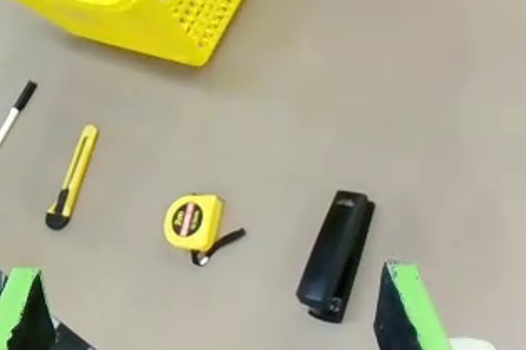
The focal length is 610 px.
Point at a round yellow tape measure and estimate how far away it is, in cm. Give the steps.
Pixel: (193, 220)
Edge pixels: (179, 200), (216, 250)
Apparent size = √((216 − 179)² + (250 − 200)²) = 62 px
Physical size ≈ 6.7 cm
Distance from the camera = focal length × physical size / apparent size = 610 × 6.7 / 62 = 65.9 cm
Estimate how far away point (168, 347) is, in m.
0.597
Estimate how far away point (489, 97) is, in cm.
55.6
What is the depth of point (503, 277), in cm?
47.1
